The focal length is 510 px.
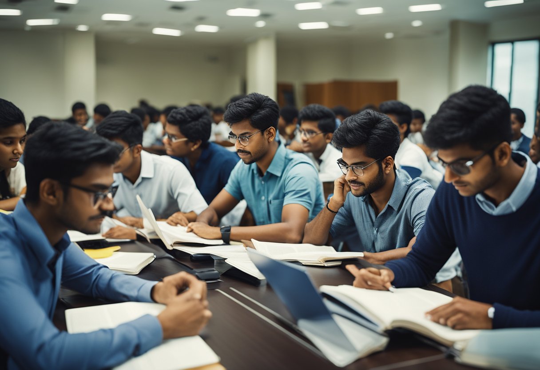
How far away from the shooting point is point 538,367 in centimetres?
101

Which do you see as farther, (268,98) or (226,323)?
(268,98)

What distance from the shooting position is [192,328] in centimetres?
117

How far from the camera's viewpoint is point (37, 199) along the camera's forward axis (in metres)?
1.21

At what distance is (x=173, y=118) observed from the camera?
3.28 metres

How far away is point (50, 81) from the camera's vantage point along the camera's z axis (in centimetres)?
1275

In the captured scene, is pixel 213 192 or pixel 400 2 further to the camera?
pixel 400 2

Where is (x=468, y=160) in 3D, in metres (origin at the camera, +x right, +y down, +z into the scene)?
(0.49, -0.06, 1.26)

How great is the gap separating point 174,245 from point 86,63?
450 inches

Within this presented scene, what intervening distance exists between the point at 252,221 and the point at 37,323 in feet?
6.20

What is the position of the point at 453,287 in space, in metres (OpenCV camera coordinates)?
(0.87, 0.49, 2.43)

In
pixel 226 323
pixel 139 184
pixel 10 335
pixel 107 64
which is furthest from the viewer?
pixel 107 64

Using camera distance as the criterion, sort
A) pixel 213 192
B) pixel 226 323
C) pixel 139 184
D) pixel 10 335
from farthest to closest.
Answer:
pixel 213 192, pixel 139 184, pixel 226 323, pixel 10 335

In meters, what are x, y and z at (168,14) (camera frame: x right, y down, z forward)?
(-2.00, -3.34, 9.99)

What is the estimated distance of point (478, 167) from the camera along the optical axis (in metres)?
1.26

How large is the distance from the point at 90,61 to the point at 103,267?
1193 cm

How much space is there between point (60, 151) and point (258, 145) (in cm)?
143

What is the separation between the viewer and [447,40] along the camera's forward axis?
40.2 ft

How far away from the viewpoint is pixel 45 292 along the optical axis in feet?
3.99

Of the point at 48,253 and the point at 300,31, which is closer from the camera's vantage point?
the point at 48,253

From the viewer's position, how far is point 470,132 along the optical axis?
1.23 m

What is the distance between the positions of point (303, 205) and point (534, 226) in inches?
49.1

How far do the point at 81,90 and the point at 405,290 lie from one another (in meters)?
12.1
